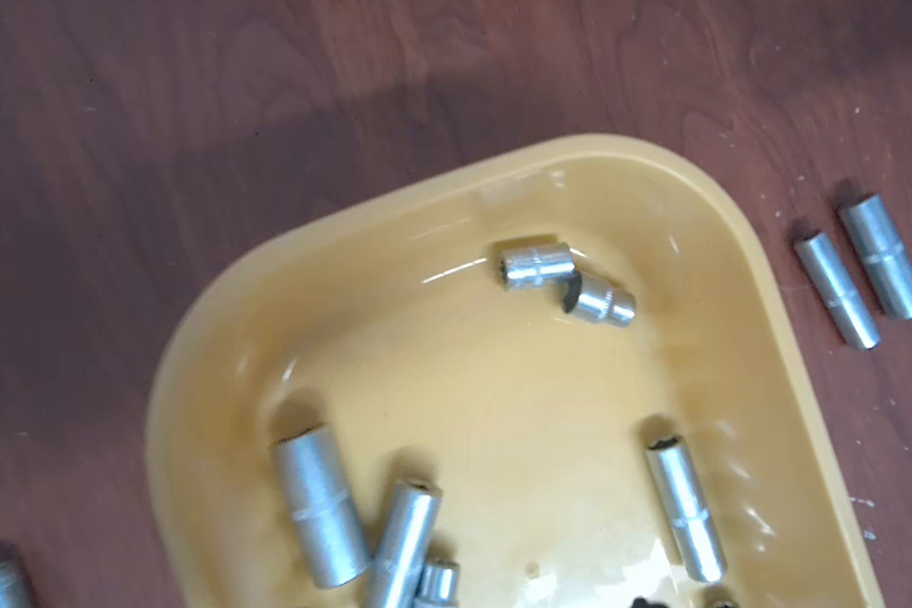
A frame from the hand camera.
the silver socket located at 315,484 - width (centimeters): 1.9
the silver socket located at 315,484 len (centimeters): 4.7
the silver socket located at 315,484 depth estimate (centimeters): 18.0
